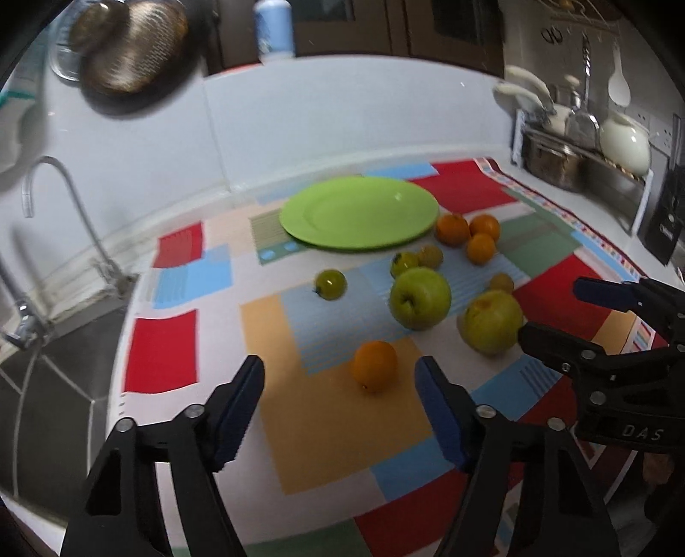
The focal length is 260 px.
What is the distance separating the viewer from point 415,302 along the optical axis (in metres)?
0.186

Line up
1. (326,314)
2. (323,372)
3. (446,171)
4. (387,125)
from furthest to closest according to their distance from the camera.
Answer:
(446,171) > (387,125) > (326,314) > (323,372)

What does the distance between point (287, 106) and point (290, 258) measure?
263mm

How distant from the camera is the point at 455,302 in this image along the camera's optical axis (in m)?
0.226

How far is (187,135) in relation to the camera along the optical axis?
30.7 cm

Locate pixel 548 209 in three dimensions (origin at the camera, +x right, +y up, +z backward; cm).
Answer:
(38.9, 15.1, -35.8)

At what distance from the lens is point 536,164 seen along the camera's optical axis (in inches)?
18.51

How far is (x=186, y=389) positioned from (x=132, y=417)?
6.4 cm

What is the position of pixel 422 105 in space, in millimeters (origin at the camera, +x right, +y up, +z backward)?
(166, 370, -411)

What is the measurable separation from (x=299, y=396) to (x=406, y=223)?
0.796 ft

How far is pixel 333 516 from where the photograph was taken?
0.112 m

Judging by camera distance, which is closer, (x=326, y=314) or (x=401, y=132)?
(x=326, y=314)

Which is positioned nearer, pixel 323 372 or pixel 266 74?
pixel 323 372

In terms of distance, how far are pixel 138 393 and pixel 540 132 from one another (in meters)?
0.870

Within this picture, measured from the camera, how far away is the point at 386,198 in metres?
0.379

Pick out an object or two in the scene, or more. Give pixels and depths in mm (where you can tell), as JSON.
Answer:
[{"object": "steel sink", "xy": [38, 385]}, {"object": "empty green plate", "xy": [359, 211], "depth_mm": 361}]

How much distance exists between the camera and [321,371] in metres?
0.190

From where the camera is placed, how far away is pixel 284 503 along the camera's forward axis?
0.119 meters
